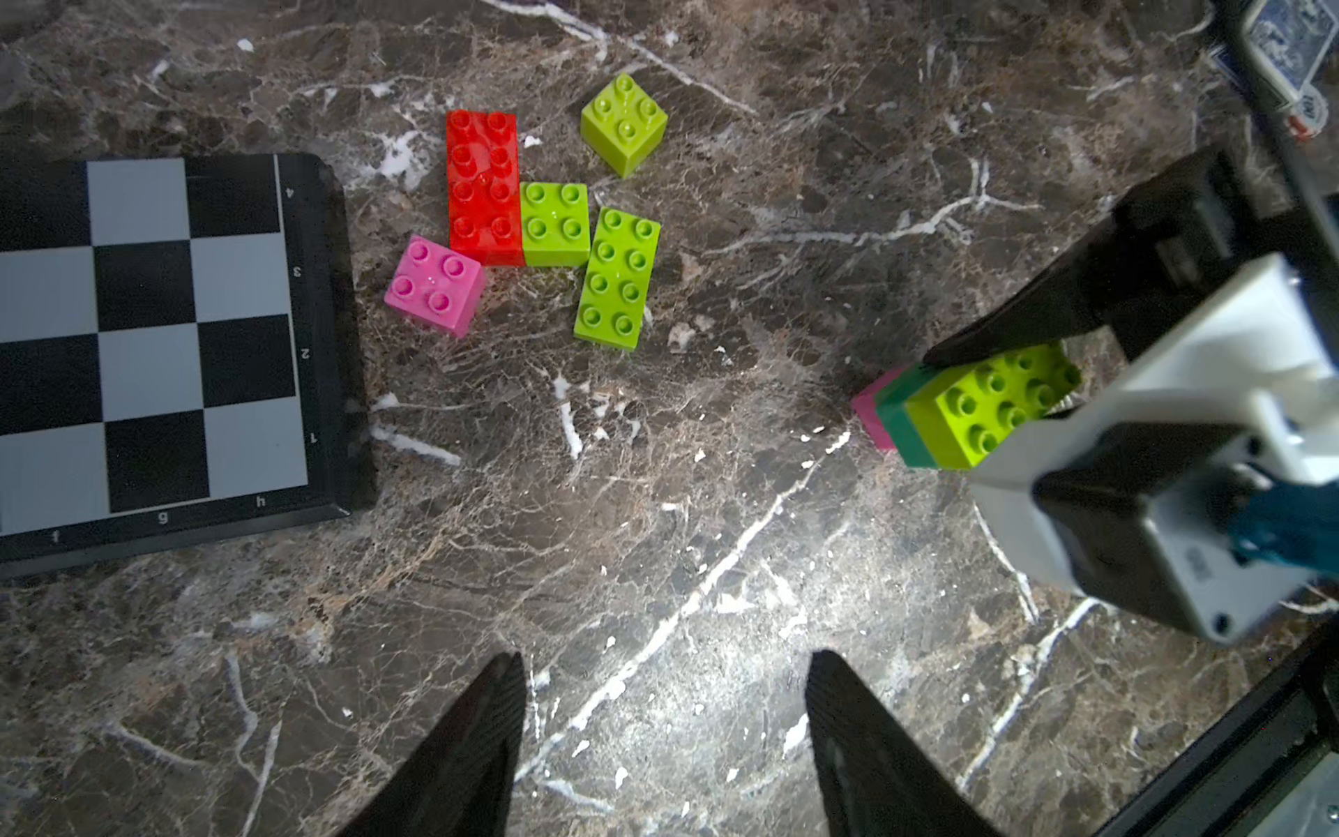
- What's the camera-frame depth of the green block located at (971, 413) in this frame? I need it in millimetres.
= 184
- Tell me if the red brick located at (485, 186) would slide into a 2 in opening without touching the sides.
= Yes.
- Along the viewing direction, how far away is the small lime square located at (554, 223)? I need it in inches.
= 8.8
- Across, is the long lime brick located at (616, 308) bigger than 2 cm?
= Yes.
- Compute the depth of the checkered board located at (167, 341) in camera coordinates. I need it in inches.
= 7.0
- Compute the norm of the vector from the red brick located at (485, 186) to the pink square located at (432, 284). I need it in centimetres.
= 4.9
